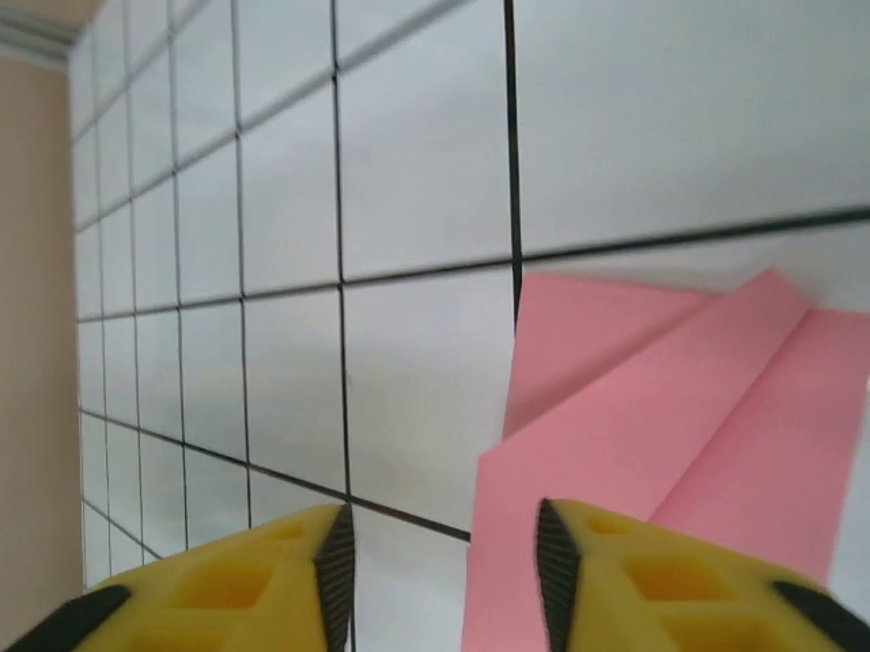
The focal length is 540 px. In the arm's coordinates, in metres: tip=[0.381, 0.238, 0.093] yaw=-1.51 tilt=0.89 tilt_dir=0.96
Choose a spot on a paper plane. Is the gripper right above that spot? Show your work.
Paper plane: pixel (680, 435)
Going straight down, the gripper lands at: (648, 458)
Gap right in the image ≈ 0.008 m
Gap up in the image ≈ 0.007 m
Image right, in the arm's axes = (cos(yaw), sin(yaw)) = (cos(-1.51), sin(-1.51)) = (0.061, -0.998)
Image up, in the arm's axes = (-sin(yaw), cos(yaw)) = (0.998, 0.061)
Move = gap right × image right + gap up × image up = 0.008 × (0.061, -0.998) + 0.007 × (0.998, 0.061) = (0.007, -0.008) m
Goal = tip + move = (0.381, 0.238) + (0.007, -0.008) = (0.388, 0.230) m
Length of the move = √(0.007² + (-0.008)²) = 0.011 m
Lined up (within 0.02 m)? 0.011 < 0.02, so yes
